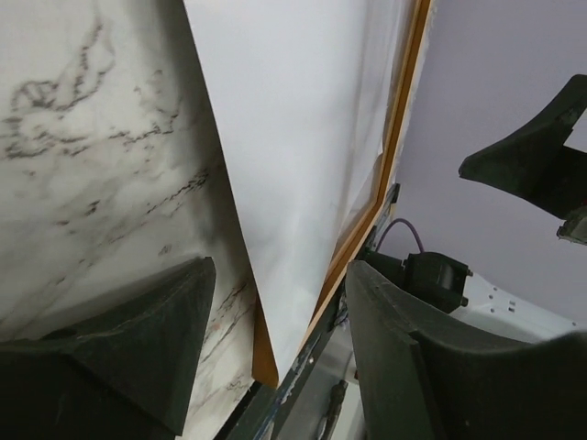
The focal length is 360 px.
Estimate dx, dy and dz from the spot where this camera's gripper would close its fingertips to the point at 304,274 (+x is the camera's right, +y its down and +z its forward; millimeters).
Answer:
(12, 15, 92)

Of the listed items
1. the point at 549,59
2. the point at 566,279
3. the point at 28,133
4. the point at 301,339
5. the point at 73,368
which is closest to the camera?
the point at 73,368

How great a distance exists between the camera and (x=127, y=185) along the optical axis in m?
0.100

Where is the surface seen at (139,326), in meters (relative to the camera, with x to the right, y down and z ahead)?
(-0.035, 0.023, 0.081)

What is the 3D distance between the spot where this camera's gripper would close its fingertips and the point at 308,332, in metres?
0.158

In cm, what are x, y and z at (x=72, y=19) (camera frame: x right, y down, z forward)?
(-4.7, -4.3, 7.5)

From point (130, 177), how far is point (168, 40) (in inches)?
1.56

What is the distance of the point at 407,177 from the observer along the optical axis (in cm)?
77.2

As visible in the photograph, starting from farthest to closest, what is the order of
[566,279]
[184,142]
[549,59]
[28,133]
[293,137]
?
[566,279], [549,59], [293,137], [184,142], [28,133]

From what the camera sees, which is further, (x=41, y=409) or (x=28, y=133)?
(x=28, y=133)

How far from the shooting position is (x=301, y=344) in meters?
0.281

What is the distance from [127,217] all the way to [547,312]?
0.554 metres

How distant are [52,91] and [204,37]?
0.044m

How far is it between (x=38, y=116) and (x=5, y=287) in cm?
3.8

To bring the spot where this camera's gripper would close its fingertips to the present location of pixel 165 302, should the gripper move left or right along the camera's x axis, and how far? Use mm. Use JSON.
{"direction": "left", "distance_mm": 30}

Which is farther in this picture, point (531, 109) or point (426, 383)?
point (531, 109)

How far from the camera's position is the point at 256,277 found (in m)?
0.168

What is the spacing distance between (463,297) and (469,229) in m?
0.347

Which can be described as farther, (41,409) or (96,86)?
(96,86)

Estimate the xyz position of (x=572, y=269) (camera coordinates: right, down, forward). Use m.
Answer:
(0.556, 0.091, 0.713)

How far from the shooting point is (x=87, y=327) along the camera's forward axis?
82mm

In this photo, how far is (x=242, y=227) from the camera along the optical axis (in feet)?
0.471

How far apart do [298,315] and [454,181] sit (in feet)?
1.993

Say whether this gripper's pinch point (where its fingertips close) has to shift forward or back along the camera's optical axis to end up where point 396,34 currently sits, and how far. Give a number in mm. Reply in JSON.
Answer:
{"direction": "forward", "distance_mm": 203}

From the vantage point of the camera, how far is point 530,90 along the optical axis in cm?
63.0

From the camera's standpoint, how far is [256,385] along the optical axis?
282 mm

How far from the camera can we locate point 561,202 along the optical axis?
0.891 ft
